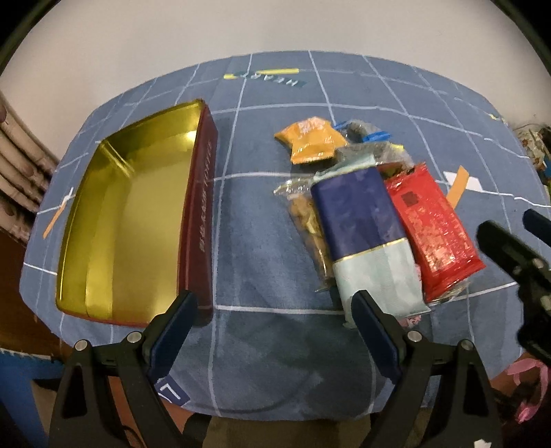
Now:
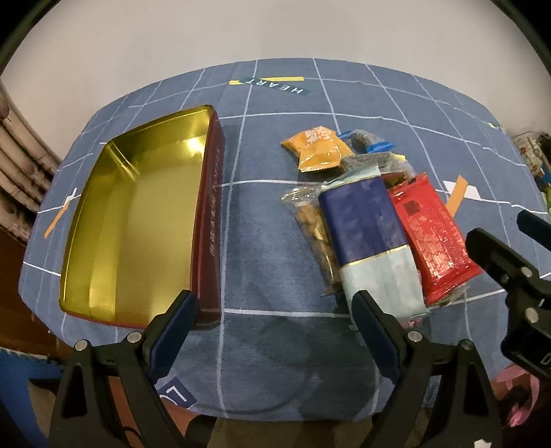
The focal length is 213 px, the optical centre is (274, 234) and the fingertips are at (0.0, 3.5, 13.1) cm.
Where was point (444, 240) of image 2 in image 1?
[445, 232]
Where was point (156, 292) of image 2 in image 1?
[152, 290]
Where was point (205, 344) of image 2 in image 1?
[197, 341]
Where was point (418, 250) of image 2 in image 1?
[417, 243]
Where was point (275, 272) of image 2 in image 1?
[267, 267]
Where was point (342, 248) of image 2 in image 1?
[335, 242]
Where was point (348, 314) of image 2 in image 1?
[342, 311]
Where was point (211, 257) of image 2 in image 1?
[202, 253]
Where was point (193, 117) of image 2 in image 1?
[185, 111]
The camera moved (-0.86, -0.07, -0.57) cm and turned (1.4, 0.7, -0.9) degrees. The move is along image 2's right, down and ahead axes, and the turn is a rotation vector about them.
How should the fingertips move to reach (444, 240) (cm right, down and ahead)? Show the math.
Match in image 1: (445, 232)
Lens distortion: too large to triangulate
Depth ≈ 13.7 cm
Right of the camera ≈ 14.4 cm
Down from the camera ≈ 0.5 cm
Offset = (right, down, depth) - fingertips = (14.4, 0.5, 13.7) - (0.0, 3.5, 13.1) = (14.4, -3.0, 0.6) cm
Is that point where the fingertips would close? no
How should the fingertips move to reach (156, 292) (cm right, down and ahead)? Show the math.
Match in image 1: (152, 290)
Lens distortion: too large to triangulate
Depth ≈ 17.5 cm
Right of the camera ≈ -11.3 cm
Down from the camera ≈ 5.5 cm
Offset = (right, down, depth) - fingertips = (-11.3, 5.5, 17.5) - (0.0, 3.5, 13.1) = (-11.3, 2.0, 4.4) cm
Is that point where the fingertips would close? no
